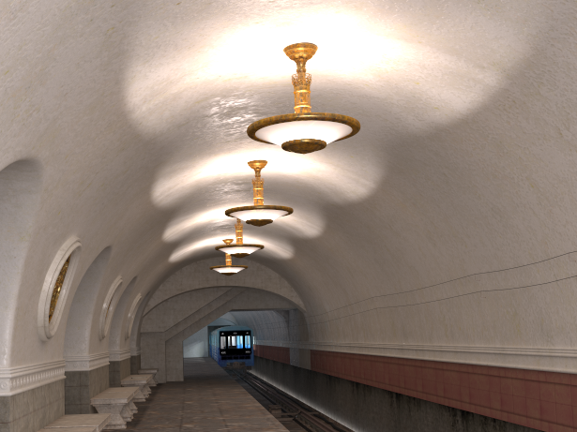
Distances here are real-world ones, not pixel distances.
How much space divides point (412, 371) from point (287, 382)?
2039 centimetres

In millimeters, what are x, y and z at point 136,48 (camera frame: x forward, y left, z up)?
(6184, 1124, 1237)

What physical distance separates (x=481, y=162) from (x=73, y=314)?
7.46 meters

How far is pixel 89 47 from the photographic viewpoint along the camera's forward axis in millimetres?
5567

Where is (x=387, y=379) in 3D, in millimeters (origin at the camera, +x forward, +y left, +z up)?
(16659, -1978, -3282)

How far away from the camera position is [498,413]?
10665 mm

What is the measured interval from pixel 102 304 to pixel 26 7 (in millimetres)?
10513

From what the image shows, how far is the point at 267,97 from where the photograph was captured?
29.6ft

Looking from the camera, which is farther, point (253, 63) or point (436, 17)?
point (253, 63)

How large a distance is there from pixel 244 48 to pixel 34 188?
2172 mm

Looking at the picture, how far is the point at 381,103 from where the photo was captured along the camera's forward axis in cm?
889

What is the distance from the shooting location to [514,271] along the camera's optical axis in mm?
9729

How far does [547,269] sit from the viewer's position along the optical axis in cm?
889

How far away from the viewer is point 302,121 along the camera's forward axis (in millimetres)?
7049

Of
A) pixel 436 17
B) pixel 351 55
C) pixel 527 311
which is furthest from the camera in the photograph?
pixel 527 311

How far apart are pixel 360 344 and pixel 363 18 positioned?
1301 cm

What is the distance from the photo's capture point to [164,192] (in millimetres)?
12250

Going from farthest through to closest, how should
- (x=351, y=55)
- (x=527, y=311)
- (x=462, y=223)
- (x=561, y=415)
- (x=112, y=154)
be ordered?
(x=462, y=223), (x=527, y=311), (x=561, y=415), (x=112, y=154), (x=351, y=55)

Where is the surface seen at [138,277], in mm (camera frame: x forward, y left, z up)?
(18672, 3401, -1401)

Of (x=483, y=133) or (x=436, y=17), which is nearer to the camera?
(x=436, y=17)

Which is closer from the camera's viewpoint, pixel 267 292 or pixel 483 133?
pixel 483 133

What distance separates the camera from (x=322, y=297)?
22700 mm

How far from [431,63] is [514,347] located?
4172mm
